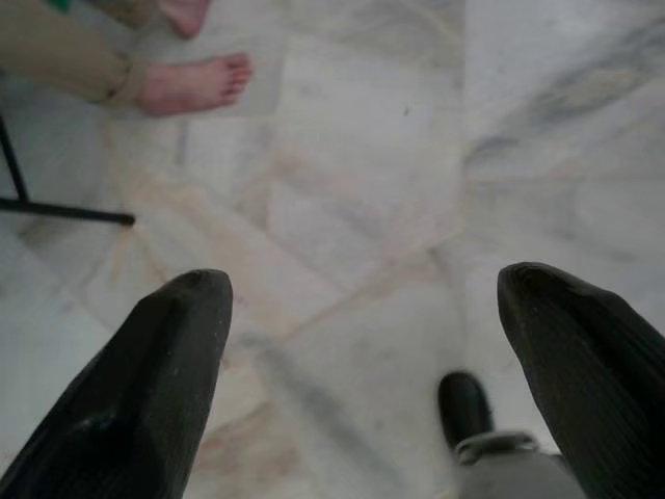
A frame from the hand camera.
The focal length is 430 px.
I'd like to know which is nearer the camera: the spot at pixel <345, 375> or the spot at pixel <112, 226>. the spot at pixel <345, 375>
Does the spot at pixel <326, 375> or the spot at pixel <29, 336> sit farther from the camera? the spot at pixel <29, 336>
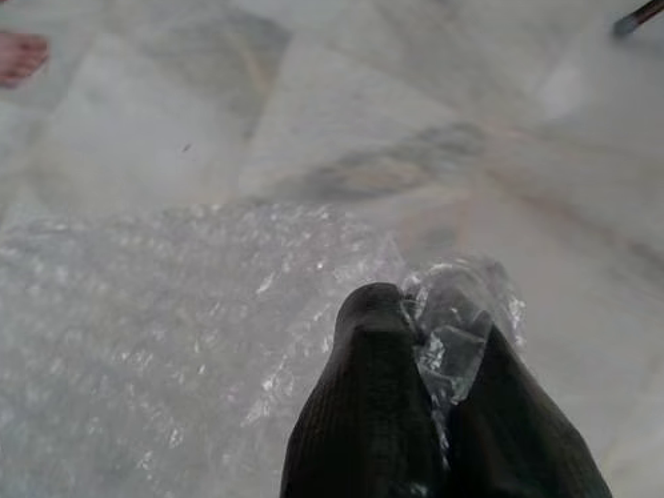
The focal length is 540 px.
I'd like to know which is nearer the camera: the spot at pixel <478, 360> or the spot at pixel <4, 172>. the spot at pixel <478, 360>
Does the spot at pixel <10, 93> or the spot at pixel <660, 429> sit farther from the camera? the spot at pixel <10, 93>
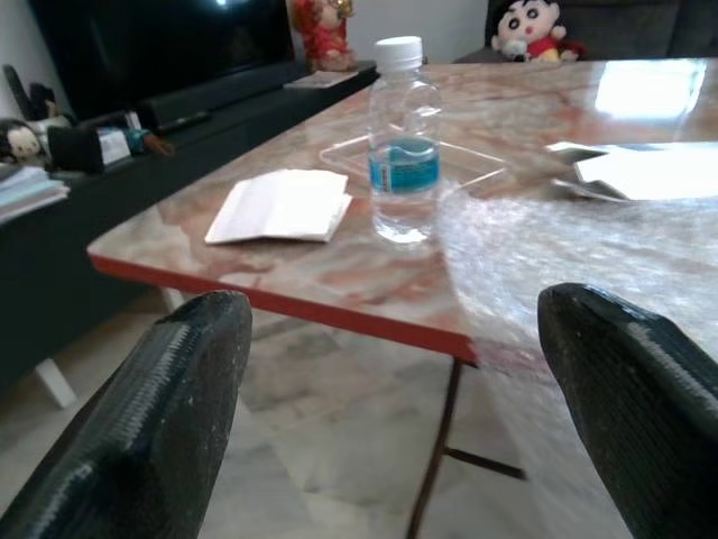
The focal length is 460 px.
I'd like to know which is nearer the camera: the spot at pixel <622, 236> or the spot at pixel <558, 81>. the spot at pixel <622, 236>
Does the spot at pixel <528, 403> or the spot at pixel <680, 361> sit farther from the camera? the spot at pixel <528, 403>
